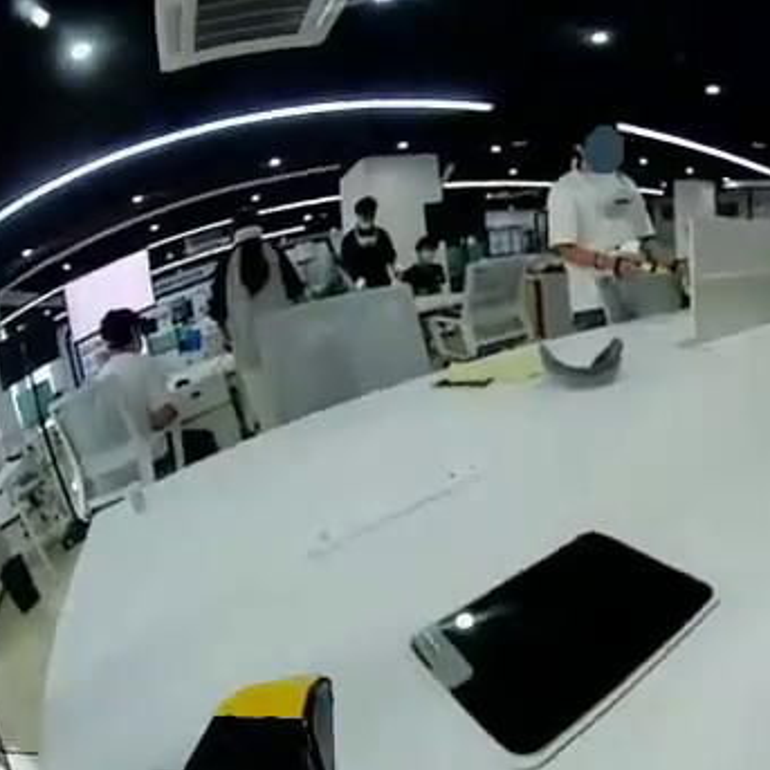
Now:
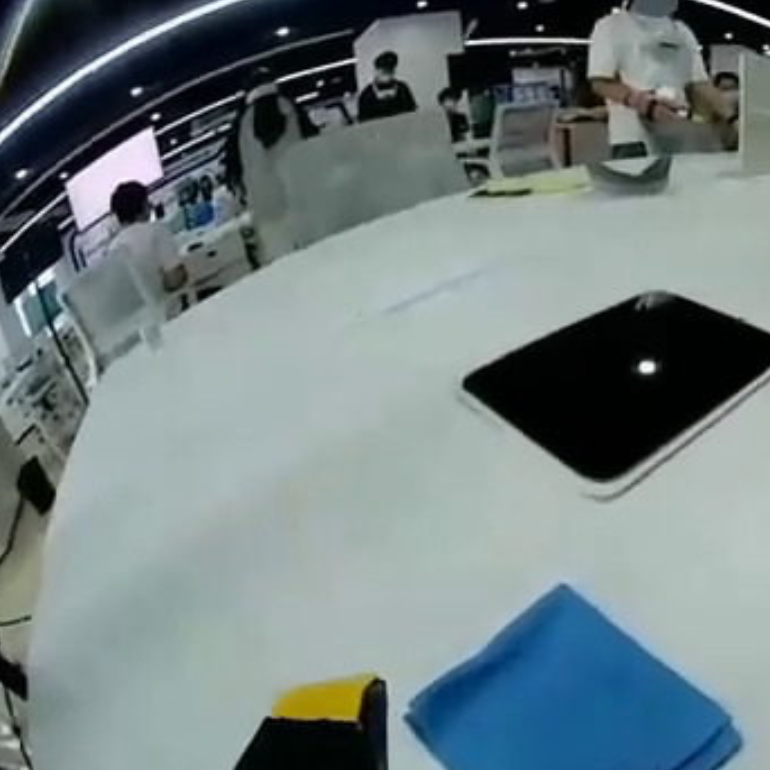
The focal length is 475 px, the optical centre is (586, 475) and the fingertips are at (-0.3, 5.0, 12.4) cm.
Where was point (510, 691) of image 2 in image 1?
out of view
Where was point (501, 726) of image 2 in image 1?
out of view
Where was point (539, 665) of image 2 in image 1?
out of view
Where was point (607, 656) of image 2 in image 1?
out of view
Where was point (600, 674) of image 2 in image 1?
out of view
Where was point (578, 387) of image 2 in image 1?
[512, 654]
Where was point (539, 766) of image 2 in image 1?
out of view
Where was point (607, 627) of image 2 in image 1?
out of view
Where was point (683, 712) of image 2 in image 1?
out of view
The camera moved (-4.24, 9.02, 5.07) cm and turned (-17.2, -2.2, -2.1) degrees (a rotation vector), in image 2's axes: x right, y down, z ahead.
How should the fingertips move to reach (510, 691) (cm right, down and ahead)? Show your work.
Match in image 1: out of view, so can't triangulate
Estimated depth ≈ 17.5 cm
Right of the camera ≈ -3.1 cm
Down from the camera ≈ 8.7 cm
Offset = (right, down, depth) - fingertips = (-3.1, 8.7, 17.5) - (-0.3, 5.0, 12.4) = (-2.8, 3.7, 5.1) cm
Between the fingers? no
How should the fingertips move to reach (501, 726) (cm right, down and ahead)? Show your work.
Match in image 1: out of view, so can't triangulate
Estimated depth ≈ 16.5 cm
Right of the camera ≈ -3.3 cm
Down from the camera ≈ 9.8 cm
Offset = (right, down, depth) - fingertips = (-3.3, 9.8, 16.5) - (-0.3, 5.0, 12.4) = (-3.0, 4.8, 4.1) cm
Between the fingers? no
